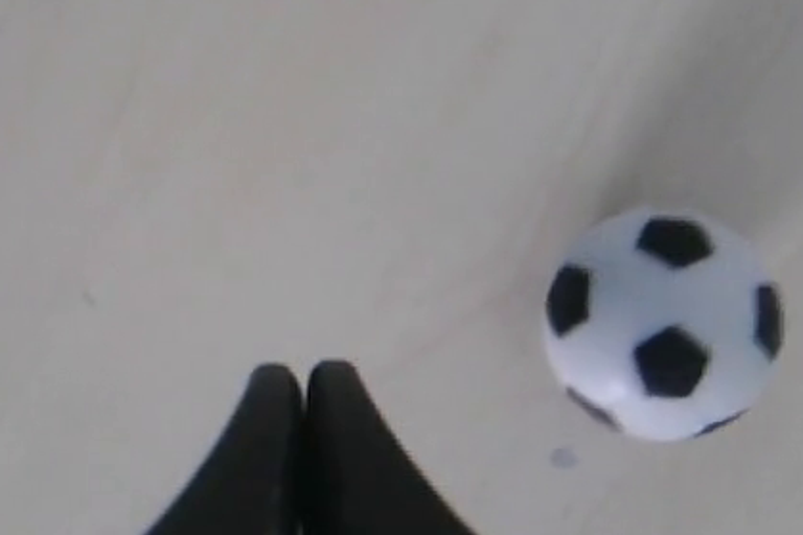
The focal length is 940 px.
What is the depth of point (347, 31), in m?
0.164
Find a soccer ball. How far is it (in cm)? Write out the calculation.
Position in the image: (662, 305)
Endpoints: (613, 425), (715, 221)
Apparent size = √((715 − 613)² + (425 − 221)²) = 228 px
True size ≈ 3.4 cm
Distance from the camera = focal length × true size ÷ apparent size = 940 × 3.4 ÷ 228 = 14.0 cm
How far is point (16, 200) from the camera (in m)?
0.175
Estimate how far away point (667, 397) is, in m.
0.136
